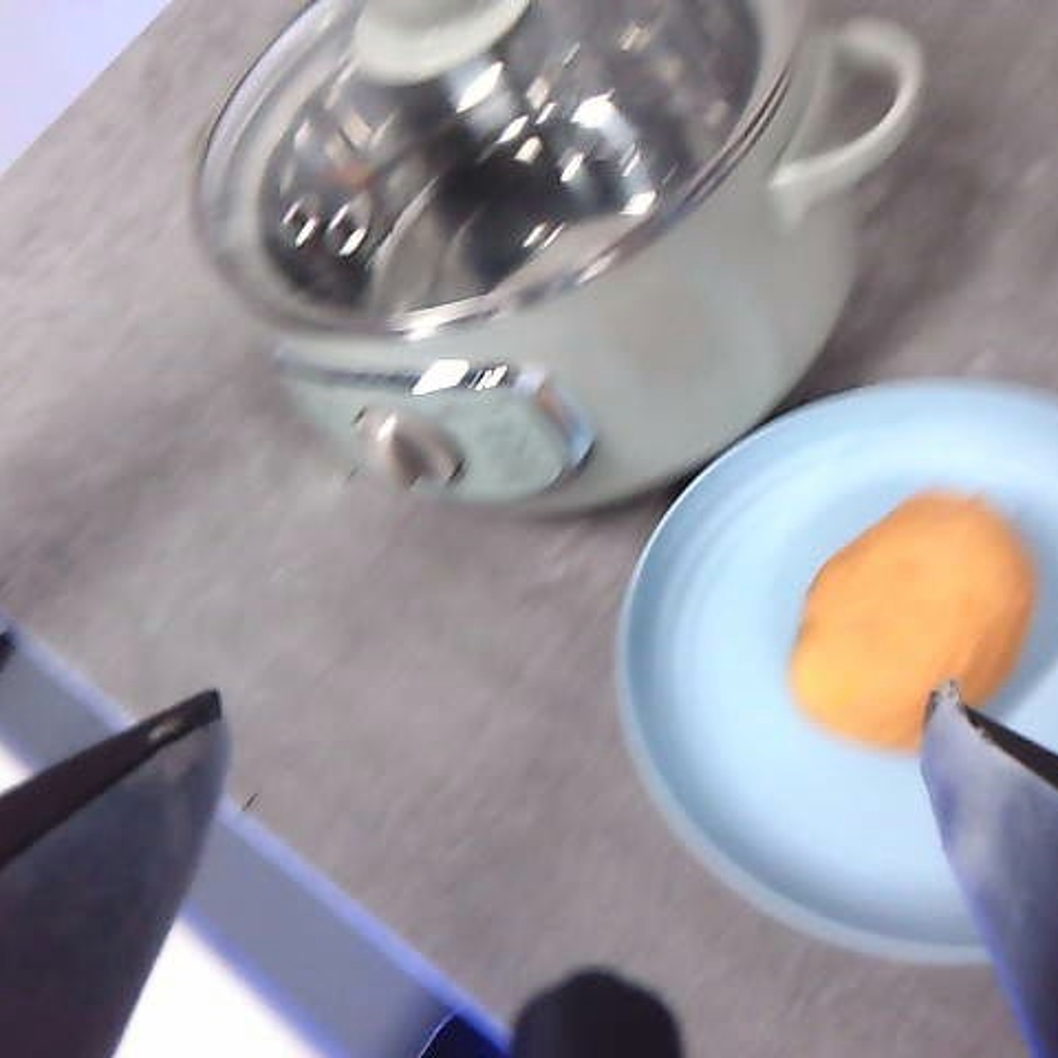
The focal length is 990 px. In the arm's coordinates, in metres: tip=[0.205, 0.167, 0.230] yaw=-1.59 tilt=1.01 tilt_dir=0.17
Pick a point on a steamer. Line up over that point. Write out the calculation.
Steamer: pixel (563, 331)
Spot straight below the gripper: (782, 1005)
Offset right in the picture ≈ -0.033 m
Offset up in the picture ≈ 0.176 m
Picture right, in the arm's axes = (cos(yaw), sin(yaw)) = (cos(-1.59), sin(-1.59)) = (-0.019, -1.000)
Picture up, in the arm's axes = (-sin(yaw), cos(yaw)) = (1.000, -0.019)
Move = offset right × picture right + offset up × picture up = -0.033 × (-0.019, -1.000) + 0.176 × (1.000, -0.019) = (0.177, 0.030) m
Target = tip + move = (0.205, 0.167) + (0.177, 0.030) = (0.382, 0.197) m
Length of the move = √(0.177² + 0.030²) = 0.180 m
Lined up already (within 0.02 m)? 0.180 ≥ 0.02, so no
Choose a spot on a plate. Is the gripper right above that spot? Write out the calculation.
Plate: pixel (783, 796)
Spot straight below the gripper: (782, 1005)
Offset right in the picture ≈ 0.009 m
Offset up in the picture ≈ 0.061 m
Picture right, in the arm's axes = (cos(yaw), sin(yaw)) = (cos(-1.59), sin(-1.59)) = (-0.019, -1.000)
Picture up, in the arm's axes = (-sin(yaw), cos(yaw)) = (1.000, -0.019)
Move = offset right × picture right + offset up × picture up = 0.009 × (-0.019, -1.000) + 0.061 × (1.000, -0.019) = (0.061, -0.010) m
Target = tip + move = (0.205, 0.167) + (0.061, -0.010) = (0.266, 0.157) m
Length of the move = √(0.061² + (-0.010)²) = 0.062 m
Lined up (within 0.02 m)? 0.062 ≥ 0.02, so no
